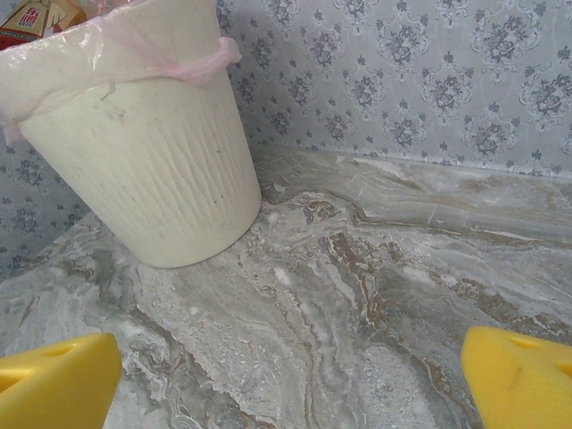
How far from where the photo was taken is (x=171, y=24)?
0.32m

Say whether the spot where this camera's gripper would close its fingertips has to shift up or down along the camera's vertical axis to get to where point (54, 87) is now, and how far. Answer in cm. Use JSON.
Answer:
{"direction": "up", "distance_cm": 14.5}

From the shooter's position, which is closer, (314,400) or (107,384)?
(107,384)

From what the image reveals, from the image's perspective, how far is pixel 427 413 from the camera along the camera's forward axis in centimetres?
28.3

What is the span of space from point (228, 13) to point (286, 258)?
15.95 inches

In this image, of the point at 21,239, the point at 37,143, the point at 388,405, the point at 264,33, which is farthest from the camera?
the point at 21,239

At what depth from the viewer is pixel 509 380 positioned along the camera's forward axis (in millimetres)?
75

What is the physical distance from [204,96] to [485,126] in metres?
0.37

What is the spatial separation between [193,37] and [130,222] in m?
0.22

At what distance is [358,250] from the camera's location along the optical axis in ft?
1.40

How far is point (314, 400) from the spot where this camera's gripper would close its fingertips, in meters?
0.26

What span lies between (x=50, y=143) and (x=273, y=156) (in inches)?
14.45

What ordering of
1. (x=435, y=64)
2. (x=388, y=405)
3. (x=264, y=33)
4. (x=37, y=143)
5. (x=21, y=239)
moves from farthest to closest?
(x=21, y=239)
(x=264, y=33)
(x=435, y=64)
(x=37, y=143)
(x=388, y=405)

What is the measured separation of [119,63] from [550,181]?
506mm

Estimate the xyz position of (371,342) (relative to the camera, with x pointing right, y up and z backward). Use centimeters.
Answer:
(8.2, -12.5, -33.9)

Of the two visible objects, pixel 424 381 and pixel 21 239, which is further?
pixel 21 239

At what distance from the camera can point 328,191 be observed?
1.726 feet

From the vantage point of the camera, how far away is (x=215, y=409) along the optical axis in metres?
0.33

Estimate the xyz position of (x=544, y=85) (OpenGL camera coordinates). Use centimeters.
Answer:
(29.8, 15.0, -39.9)

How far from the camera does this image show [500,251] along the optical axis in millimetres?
378

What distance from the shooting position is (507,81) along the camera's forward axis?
0.42 m

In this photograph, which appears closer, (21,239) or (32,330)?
(32,330)

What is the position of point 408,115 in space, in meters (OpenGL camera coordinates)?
(0.179, 0.146, -0.512)

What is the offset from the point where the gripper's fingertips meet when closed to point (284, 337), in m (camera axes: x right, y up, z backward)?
(-0.004, -0.093, -0.271)

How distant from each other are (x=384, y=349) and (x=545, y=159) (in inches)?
13.34

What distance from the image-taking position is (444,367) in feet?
1.00

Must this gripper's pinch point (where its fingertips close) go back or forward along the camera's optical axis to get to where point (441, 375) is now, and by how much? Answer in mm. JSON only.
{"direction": "forward", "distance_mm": 208}
